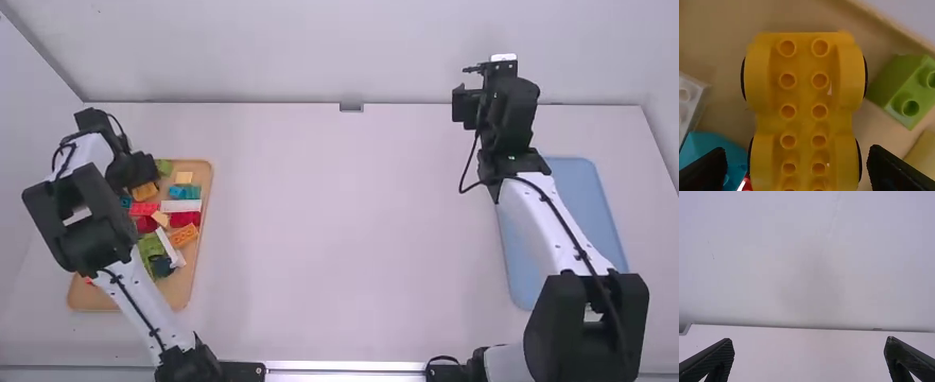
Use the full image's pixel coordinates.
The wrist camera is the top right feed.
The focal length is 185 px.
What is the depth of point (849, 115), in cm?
8.1
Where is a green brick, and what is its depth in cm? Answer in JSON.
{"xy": [908, 90], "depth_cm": 9.3}
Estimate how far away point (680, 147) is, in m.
0.11
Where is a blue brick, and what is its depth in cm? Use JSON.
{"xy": [702, 145], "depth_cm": 11.0}
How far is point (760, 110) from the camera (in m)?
0.08
